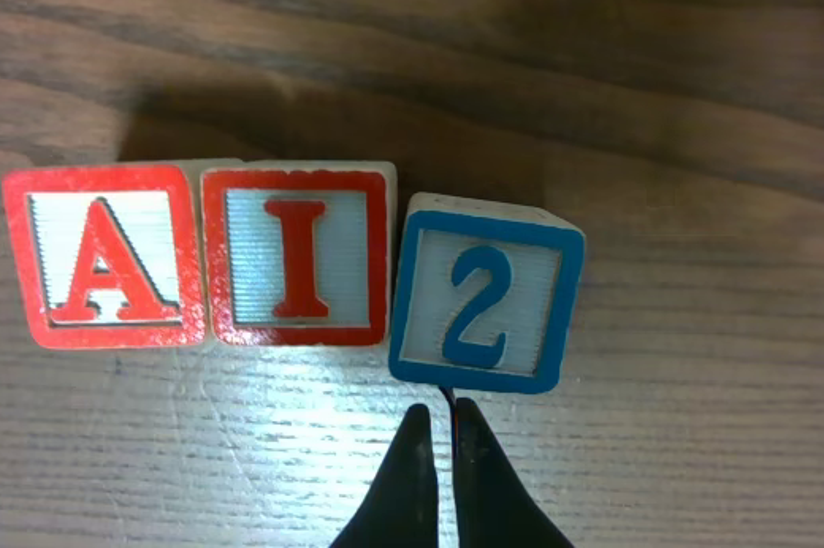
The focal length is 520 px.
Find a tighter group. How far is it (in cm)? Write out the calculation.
Pixel: (297, 225)
Endpoints: (11, 235), (576, 290)
Span in pixels = √((576 - 11)² + (290 - 235)²) = 568 px
Real span ≈ 9.1 cm
Distance from the camera = focal length × real span / span in pixels = 520 × 9.1 / 568 = 8.3 cm
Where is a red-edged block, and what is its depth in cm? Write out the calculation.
Pixel: (100, 217)
Endpoints: (97, 166), (111, 348)
Span in pixels = √((111 - 97)² + (348 - 166)²) = 183 px
Real span ≈ 3.0 cm
Distance from the camera = focal length × real span / span in pixels = 520 × 3.0 / 183 = 8.5 cm
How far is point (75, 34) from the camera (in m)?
0.10
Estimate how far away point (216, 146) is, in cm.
10.8
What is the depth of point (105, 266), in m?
0.08
